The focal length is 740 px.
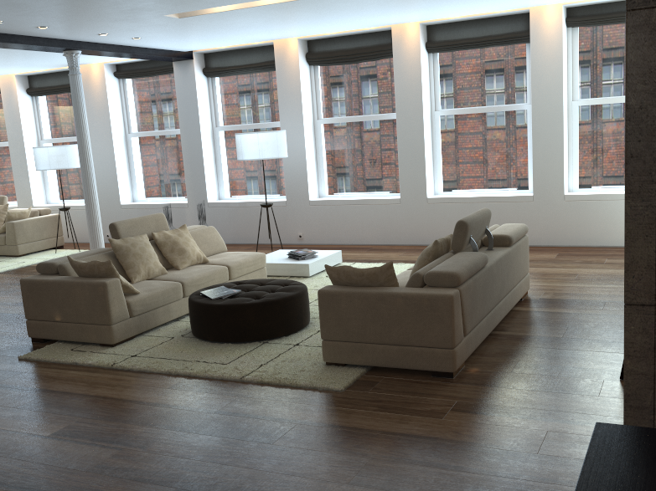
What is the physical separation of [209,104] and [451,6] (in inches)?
186

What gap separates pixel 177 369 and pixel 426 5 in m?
5.15

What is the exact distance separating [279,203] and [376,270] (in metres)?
6.32

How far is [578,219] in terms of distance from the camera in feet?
31.0

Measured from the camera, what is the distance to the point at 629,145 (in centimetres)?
255

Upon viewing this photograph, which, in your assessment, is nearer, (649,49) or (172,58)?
(649,49)

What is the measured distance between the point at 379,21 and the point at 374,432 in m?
6.59

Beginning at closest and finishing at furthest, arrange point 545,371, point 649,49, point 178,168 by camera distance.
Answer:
point 649,49 → point 545,371 → point 178,168

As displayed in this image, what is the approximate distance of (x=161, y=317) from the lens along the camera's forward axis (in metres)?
6.80

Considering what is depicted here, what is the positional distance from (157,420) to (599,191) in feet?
22.9

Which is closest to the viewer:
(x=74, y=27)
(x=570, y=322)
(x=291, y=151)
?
(x=570, y=322)

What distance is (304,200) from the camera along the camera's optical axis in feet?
36.6

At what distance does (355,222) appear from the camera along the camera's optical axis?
427 inches

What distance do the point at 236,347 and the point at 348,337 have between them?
1.18m

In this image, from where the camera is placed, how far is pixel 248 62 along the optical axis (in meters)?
11.5

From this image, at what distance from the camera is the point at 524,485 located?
11.3 ft

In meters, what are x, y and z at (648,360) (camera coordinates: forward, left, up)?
(2.63, -1.15, -0.41)

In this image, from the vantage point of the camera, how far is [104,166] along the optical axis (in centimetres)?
1273

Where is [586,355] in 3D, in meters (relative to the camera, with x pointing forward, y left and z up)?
(5.25, -1.85, -0.78)

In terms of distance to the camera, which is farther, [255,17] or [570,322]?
[255,17]

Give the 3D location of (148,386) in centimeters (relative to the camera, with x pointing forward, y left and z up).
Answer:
(525, 127, -100)

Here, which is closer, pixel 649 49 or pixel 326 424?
pixel 649 49

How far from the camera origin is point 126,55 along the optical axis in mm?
10494
